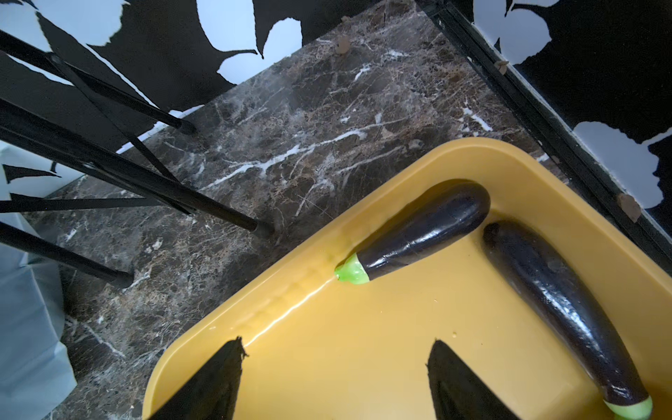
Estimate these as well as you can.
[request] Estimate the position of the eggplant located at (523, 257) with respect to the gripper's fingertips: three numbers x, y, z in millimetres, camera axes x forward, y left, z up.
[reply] (95, -154, 19)
